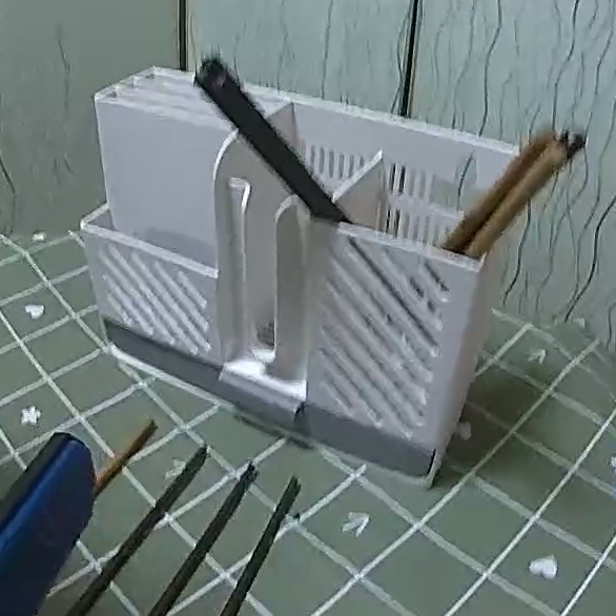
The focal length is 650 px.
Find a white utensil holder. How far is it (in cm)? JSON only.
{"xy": [343, 333], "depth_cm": 32.4}
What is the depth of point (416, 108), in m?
0.81
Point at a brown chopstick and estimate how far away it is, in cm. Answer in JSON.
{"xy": [489, 233], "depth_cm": 25.3}
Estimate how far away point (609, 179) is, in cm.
68.5
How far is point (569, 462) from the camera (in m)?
0.39
